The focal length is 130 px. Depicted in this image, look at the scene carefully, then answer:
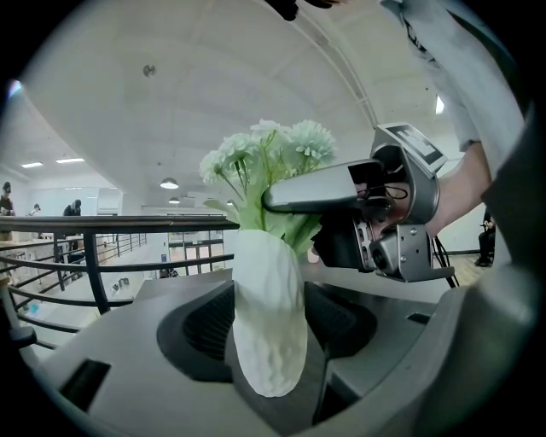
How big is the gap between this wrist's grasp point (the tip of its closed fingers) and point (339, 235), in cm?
7.9

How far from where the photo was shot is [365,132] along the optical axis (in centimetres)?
278.8

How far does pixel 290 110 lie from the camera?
2514 millimetres

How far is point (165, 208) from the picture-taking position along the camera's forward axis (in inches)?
212.47

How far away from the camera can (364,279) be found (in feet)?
1.218

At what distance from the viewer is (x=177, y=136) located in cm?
275.8

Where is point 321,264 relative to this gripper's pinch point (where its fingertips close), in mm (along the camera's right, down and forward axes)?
(234, 184, 511)

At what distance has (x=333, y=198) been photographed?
8.9 cm

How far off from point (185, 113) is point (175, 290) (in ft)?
11.961

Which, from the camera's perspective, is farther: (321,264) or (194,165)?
(194,165)

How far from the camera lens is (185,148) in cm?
331.2

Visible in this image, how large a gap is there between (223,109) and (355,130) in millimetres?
3601

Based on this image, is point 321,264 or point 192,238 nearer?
point 321,264

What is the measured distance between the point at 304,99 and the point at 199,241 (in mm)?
7982

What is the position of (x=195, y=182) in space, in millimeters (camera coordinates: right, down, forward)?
(-3697, -1703, 5424)

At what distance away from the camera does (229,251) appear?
6.822m

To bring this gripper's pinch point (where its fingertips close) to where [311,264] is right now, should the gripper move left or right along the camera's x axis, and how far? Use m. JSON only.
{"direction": "right", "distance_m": 0.191}

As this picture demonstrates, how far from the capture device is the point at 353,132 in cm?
303.8

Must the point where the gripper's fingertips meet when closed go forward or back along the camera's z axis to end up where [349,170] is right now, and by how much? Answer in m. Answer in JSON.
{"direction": "back", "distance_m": 0.021}

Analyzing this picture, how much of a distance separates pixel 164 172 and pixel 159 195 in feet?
4.612

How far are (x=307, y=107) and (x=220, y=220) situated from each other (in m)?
3.282

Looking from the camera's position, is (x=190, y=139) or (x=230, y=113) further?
(x=190, y=139)

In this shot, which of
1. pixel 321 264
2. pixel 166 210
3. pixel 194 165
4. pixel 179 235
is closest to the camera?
pixel 321 264

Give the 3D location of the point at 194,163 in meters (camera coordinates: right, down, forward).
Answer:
(-2.964, -2.056, 4.171)

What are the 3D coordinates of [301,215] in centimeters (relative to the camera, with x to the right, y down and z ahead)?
(2.4, -0.2, 11.2)

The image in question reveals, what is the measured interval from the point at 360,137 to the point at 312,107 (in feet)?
5.561

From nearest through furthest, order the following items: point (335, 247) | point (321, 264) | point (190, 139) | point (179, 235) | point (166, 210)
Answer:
point (335, 247), point (321, 264), point (190, 139), point (166, 210), point (179, 235)
